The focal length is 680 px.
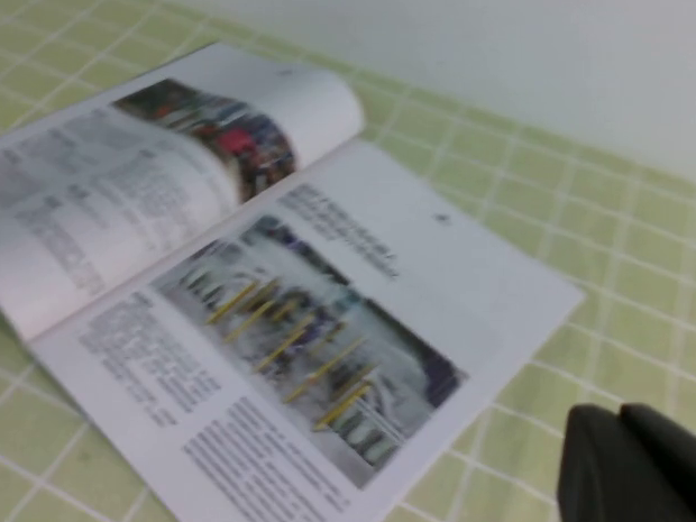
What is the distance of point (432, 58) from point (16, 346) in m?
0.376

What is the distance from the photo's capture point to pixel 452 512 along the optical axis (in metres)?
0.354

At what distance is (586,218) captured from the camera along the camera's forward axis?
19.91 inches

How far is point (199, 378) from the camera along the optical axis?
1.267 ft

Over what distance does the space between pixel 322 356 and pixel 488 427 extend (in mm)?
104

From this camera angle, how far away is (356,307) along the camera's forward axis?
431 mm

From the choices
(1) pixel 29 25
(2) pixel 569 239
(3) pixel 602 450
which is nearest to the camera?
(3) pixel 602 450

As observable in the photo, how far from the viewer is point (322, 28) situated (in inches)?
23.03

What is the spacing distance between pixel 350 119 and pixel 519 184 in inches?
5.41

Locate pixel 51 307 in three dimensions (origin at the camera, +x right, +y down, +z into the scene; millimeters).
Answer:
(-169, 26, 388)

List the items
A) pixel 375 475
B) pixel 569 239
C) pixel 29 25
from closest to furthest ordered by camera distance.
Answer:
1. pixel 375 475
2. pixel 569 239
3. pixel 29 25

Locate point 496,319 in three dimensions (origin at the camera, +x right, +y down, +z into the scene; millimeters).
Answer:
(95, 37, 437)

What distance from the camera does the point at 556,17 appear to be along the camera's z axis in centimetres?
49.5

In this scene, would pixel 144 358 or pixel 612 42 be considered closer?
pixel 144 358

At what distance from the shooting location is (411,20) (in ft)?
1.786

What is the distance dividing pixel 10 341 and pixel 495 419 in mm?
282

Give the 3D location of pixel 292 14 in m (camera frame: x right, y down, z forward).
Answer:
(-0.047, -0.210, 0.587)

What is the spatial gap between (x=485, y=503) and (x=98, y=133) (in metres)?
0.374

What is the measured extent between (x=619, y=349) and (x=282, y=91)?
29.9cm

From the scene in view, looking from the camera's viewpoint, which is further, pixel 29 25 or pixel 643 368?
pixel 29 25

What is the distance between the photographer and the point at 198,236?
455 millimetres

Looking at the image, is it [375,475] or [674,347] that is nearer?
[375,475]

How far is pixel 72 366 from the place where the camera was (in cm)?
38.3
